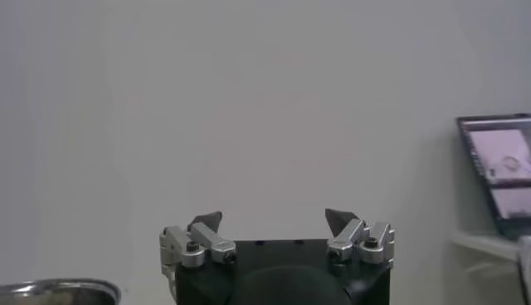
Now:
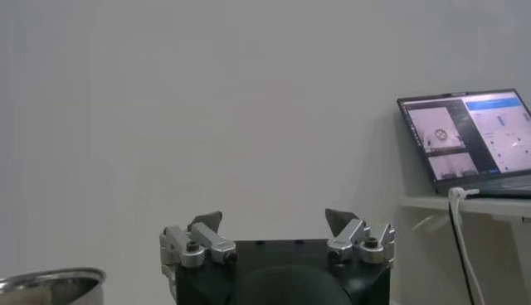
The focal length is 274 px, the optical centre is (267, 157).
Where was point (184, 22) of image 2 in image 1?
[226, 31]
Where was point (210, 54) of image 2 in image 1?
[249, 63]
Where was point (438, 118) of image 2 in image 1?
[508, 142]
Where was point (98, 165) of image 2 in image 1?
[133, 171]
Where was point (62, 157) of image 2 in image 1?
[102, 160]
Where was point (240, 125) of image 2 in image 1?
[275, 139]
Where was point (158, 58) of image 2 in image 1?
[197, 67]
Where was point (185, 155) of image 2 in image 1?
[217, 167]
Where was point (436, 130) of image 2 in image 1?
[504, 157]
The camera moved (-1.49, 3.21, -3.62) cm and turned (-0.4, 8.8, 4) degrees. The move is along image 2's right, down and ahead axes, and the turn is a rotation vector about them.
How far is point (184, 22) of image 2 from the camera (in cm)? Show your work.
Same point in image 1: (226, 31)
Lens distortion: small
Corrected for the turn = (226, 31) rotated by (0.4, -8.8, -4) degrees = (172, 29)
Shift in x = 172 - 184 = -12 px
Pixels from centre = 172 - 267 = -95 px
Depth = (focal length * move right - pixels from centre * move ahead) / shift = (274 * (-1.49) - (-95) * (-3.62)) / (-12) = (-408.26 - 343.9) / (-12) = -752.16 / (-12) = 62.7 cm
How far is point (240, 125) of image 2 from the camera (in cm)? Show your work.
Same point in image 1: (275, 139)
Lens distortion: small
Corrected for the turn = (275, 139) rotated by (0.4, -8.8, -4) degrees = (231, 138)
Shift in y = 138 - 125 = 13 px
Pixels from centre = 138 - 157 = -19 px
Depth = (focal length * move down - pixels from centre * move ahead) / shift = (274 * 3.21 - (-19) * (-3.62)) / 13 = (879.54 - 68.78) / 13 = 810.76 / 13 = 62.4 cm
